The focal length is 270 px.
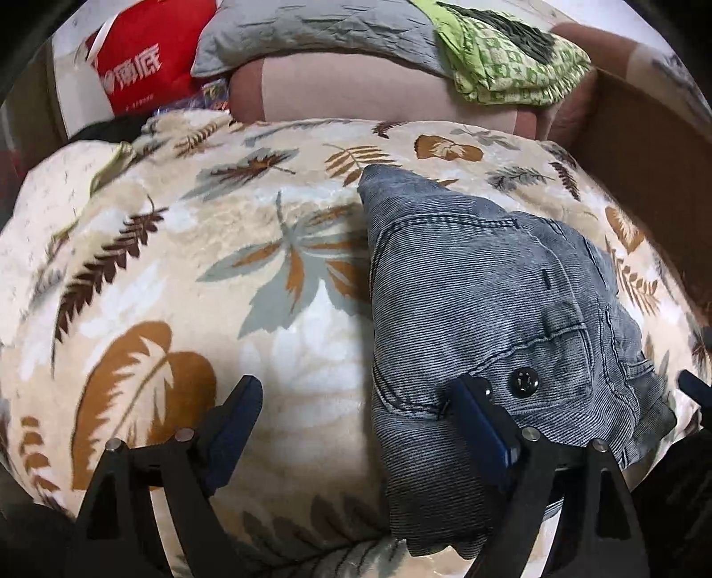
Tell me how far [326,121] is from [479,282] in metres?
0.488

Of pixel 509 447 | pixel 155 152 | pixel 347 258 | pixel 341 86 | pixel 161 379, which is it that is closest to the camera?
pixel 509 447

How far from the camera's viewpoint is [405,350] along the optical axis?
0.119 metres

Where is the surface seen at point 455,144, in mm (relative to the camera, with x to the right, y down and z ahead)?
(179, -288, 402)

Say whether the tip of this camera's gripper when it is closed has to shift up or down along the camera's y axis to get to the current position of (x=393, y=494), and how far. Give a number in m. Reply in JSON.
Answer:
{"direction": "down", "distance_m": 0.046}

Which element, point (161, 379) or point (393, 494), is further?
point (161, 379)

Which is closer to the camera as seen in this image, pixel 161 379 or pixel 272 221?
pixel 161 379

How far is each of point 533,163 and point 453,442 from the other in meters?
0.539

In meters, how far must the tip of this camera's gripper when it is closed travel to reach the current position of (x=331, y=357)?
0.028

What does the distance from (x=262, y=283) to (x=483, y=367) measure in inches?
5.91

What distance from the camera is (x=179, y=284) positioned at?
0.182 meters

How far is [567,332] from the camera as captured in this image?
0.105m

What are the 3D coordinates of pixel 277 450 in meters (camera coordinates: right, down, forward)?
(-0.039, 0.073, 0.120)

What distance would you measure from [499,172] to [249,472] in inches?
17.96

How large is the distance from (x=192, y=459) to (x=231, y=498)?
6.7cm

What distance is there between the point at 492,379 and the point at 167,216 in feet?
1.061

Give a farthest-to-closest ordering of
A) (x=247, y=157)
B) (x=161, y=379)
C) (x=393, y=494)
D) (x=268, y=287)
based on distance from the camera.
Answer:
(x=247, y=157) > (x=268, y=287) > (x=161, y=379) > (x=393, y=494)

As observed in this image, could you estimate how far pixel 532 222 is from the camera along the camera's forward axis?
0.148 meters

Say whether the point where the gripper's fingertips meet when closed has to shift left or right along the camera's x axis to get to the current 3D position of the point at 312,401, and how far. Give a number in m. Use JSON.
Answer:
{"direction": "left", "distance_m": 0.022}

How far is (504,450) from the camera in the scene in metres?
0.061

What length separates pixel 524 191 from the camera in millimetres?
299

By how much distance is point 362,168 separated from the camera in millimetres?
307

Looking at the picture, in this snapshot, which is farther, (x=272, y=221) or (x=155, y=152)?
(x=155, y=152)

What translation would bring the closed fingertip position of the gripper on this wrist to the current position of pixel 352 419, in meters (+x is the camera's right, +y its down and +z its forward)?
(-0.001, 0.024, 0.003)

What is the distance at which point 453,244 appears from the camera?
0.137 meters

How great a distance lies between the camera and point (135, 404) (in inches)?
4.73

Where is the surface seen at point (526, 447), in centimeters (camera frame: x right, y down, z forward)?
(5.0, 4.1, 6.0)
